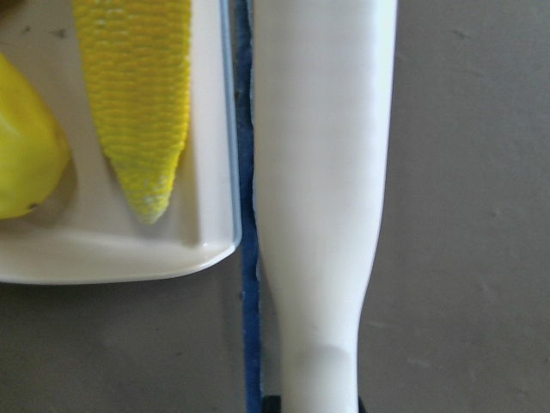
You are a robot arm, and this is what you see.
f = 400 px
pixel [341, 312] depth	111 mm.
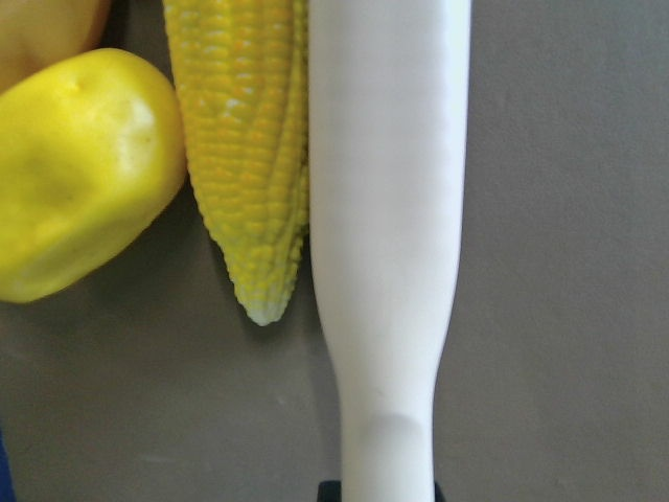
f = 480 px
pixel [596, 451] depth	187 mm.
